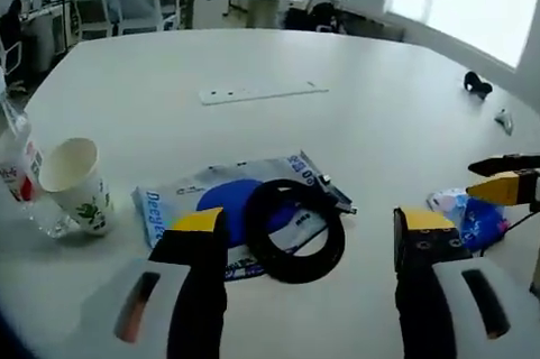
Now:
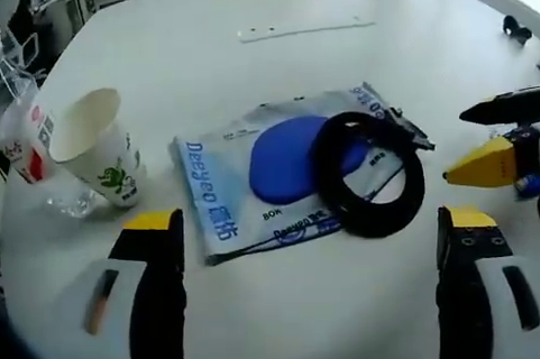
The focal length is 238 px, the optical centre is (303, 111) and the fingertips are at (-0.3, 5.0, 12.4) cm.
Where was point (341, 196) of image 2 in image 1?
[266, 249]
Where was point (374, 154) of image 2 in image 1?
[300, 215]
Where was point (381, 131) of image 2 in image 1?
[308, 197]
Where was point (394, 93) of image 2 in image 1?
[329, 161]
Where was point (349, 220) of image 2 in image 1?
[271, 267]
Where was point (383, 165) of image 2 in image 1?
[307, 225]
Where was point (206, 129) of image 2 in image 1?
[163, 182]
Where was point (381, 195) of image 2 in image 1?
[302, 250]
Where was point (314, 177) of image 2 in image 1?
[244, 232]
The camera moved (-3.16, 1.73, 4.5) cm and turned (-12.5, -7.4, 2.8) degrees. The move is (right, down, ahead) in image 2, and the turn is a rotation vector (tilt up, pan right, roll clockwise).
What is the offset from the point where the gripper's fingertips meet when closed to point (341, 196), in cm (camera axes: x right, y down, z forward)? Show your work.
In image 1: (266, 249)
Lens distortion: too large to triangulate
Depth by eye: about 16.7 cm
Right of the camera: about 2.8 cm
Down from the camera: about 6.3 cm
Offset = (right, down, depth) - fingertips = (2.8, 6.3, 16.7) - (-0.3, 5.0, 12.4) = (3.1, 1.3, 4.3) cm
Would the fingertips close on that exact spot? no
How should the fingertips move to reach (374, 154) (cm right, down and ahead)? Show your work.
In image 1: (300, 215)
Lens distortion: too large to triangulate
Depth by eye: about 21.1 cm
Right of the camera: about 6.6 cm
Down from the camera: about 3.9 cm
Offset = (right, down, depth) - fingertips = (6.6, 3.9, 21.1) - (-0.3, 5.0, 12.4) = (6.9, -1.1, 8.7) cm
Would the fingertips close on that exact spot? no
